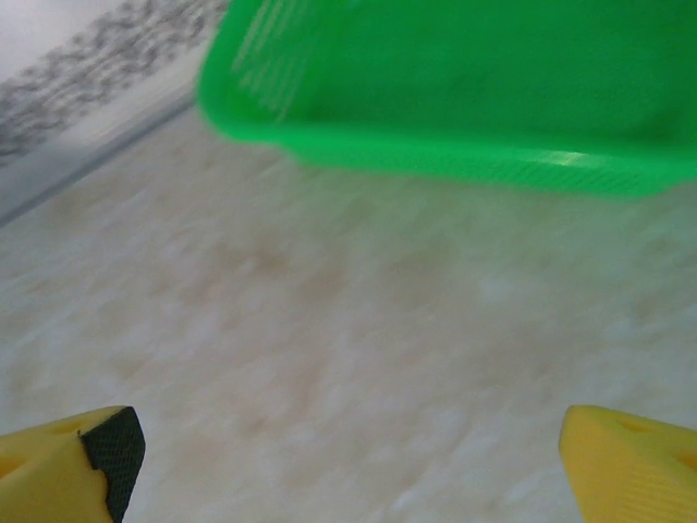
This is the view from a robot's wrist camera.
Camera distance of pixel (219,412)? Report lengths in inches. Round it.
13 in
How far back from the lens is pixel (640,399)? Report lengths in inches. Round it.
10 in
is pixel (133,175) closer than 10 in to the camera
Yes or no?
no
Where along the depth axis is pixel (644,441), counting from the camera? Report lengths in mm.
72 mm
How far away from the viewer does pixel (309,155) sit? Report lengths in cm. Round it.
35 cm
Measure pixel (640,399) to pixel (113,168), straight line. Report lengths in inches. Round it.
21 in
